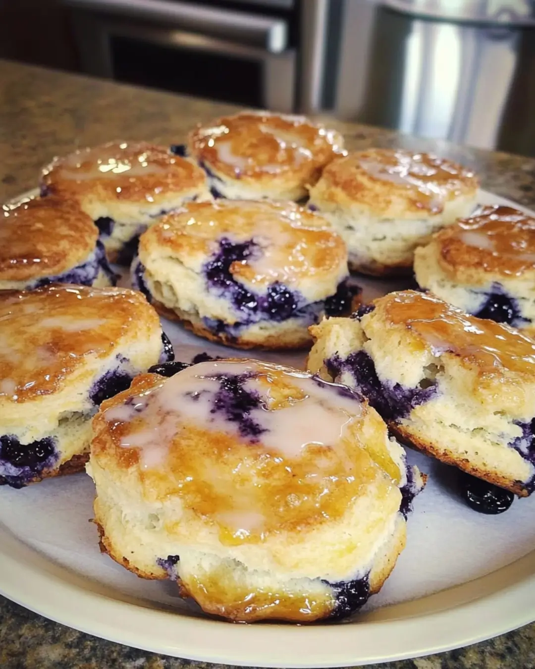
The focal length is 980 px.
[request] distance from camera to the golden brown biscuit top located at (246,445)?
[reply] approx. 219 millimeters
[request] How far away from the viewer does the glazed biscuit located at (250,488) sit?
[reply] approx. 213 millimeters
[request] Is it the case that the spot at pixel (325,445) is closer to the camera than the spot at pixel (241,342)? Yes or no?
[reply] yes
[request] Checking: how far is the spot at pixel (236,248) from my camera right now?
[reply] approx. 304 millimeters
[request] depth from camera for the spot at pixel (294,245)
[reply] approx. 307 millimeters
